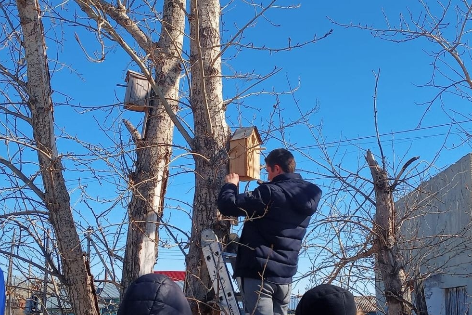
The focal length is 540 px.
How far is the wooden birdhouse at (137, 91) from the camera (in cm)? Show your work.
Edge pixels: (137, 72), (137, 111)
Actual size: about 36.7 cm
Apparent size = 111 - 72 = 39 px
Depth = focal length * actual size / apparent size = 540 * 36.7 / 39 = 508.2 cm
